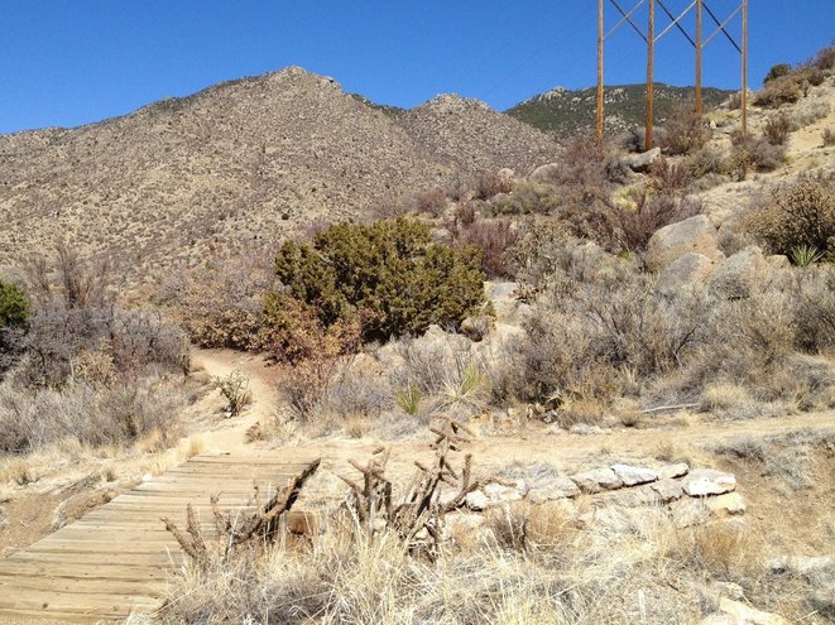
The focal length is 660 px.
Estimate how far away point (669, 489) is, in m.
5.105
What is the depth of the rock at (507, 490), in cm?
526.2
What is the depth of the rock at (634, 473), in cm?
525.0
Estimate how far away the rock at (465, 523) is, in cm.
493.8
